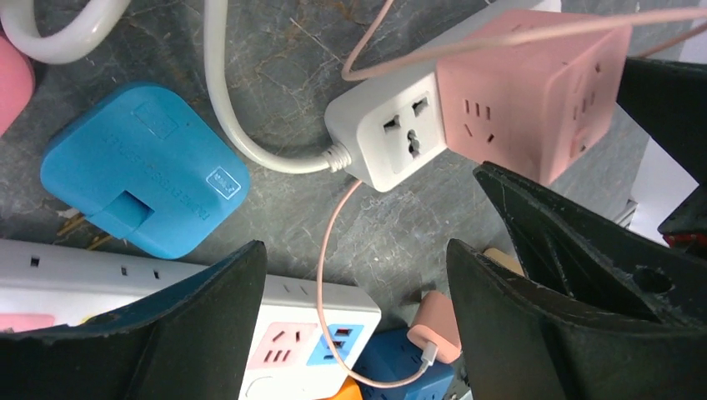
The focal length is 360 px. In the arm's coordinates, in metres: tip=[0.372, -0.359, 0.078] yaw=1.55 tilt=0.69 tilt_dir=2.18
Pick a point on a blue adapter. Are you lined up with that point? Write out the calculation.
Blue adapter: at (142, 171)
Going straight down, the gripper lands at: (287, 187)
Gap right in the picture ≈ -0.065 m
Gap up in the picture ≈ 0.033 m
Picture right, in the arm's axes = (cos(yaw), sin(yaw)) = (cos(1.55), sin(1.55)) = (0.021, 1.000)
Picture up, in the arm's axes = (-sin(yaw), cos(yaw)) = (-1.000, 0.021)
Move = gap right × picture right + gap up × picture up = -0.065 × (0.021, 1.000) + 0.033 × (-1.000, 0.021) = (-0.034, -0.064) m
Target = tip + move = (0.372, -0.359) + (-0.034, -0.064) = (0.338, -0.423) m
Length of the move = √((-0.034)² + (-0.064)²) = 0.072 m
Lined up (within 0.02 m)? 0.072 ≥ 0.02, so no
